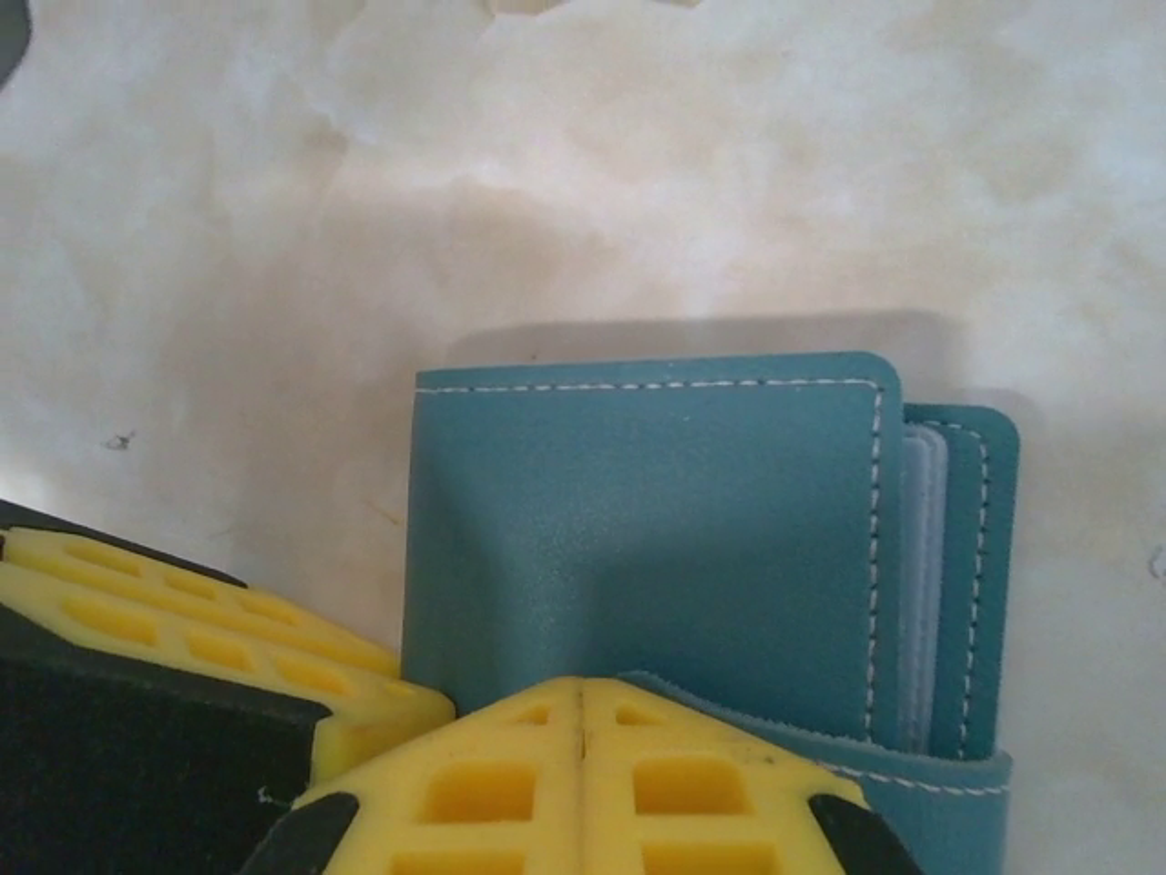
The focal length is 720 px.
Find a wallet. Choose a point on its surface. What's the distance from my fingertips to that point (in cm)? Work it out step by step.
Where the fingertips would meet: pixel (588, 716), depth ≈ 9.3 cm
Wallet: pixel (758, 538), depth ≈ 8.8 cm
Ahead = object depth - fingertip depth = 8.8 - 9.3 = -0.5 cm
Right of the fingertips ≈ 2.1 cm
Down from the fingertips ≈ -2.4 cm
Total distance = √(ahead² + right² + down²) = √((-0.5)² + 2.1² + (-2.4)²) = 3.2 cm
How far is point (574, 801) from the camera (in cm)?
6.3
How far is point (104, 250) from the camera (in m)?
0.147
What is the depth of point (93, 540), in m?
0.105
